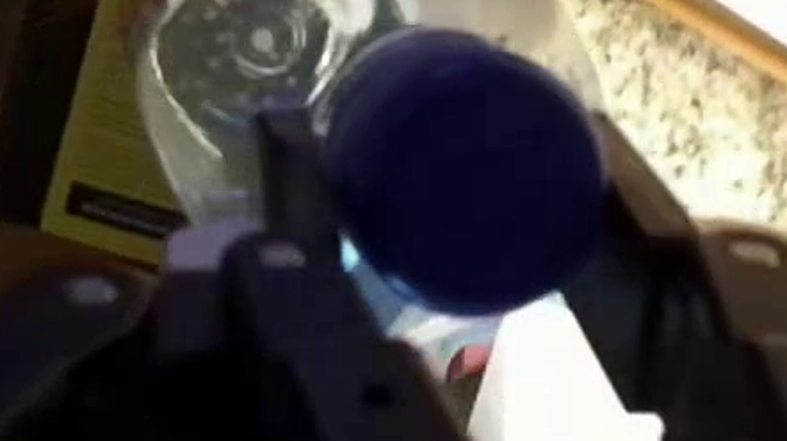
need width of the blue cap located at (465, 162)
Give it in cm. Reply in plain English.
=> About 3.0 cm.
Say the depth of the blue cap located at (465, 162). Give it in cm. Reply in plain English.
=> About 14.6 cm.
